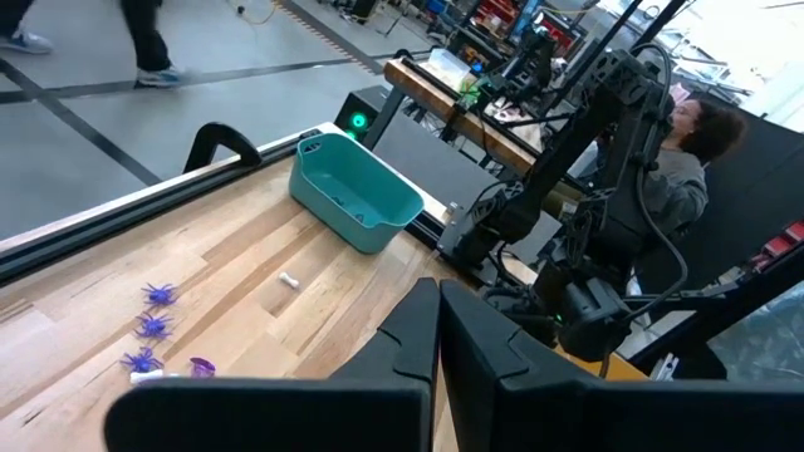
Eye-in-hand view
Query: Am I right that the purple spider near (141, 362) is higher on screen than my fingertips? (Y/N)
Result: N.
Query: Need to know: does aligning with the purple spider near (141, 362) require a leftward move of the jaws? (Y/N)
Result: Y
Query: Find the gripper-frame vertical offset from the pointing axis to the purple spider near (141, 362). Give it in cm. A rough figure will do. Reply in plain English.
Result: 17 cm down in the wrist view.
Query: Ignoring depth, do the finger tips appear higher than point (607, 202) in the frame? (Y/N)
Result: N.
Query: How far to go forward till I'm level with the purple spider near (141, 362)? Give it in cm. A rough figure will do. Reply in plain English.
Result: About 19 cm, forward only.
